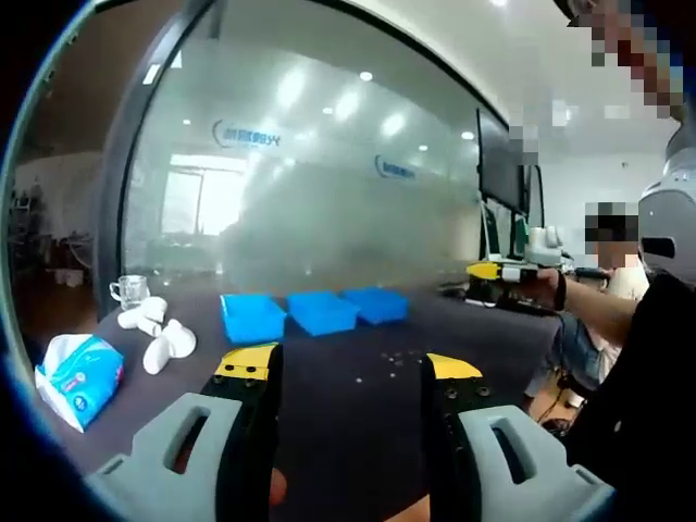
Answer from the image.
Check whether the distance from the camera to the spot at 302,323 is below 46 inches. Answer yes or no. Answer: yes
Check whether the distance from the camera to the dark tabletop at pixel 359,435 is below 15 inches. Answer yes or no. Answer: yes
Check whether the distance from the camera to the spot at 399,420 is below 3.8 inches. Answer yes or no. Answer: no
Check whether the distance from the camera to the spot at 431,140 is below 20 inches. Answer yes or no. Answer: no
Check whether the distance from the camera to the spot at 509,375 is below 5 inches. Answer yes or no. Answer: no
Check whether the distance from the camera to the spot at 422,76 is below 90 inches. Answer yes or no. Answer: yes
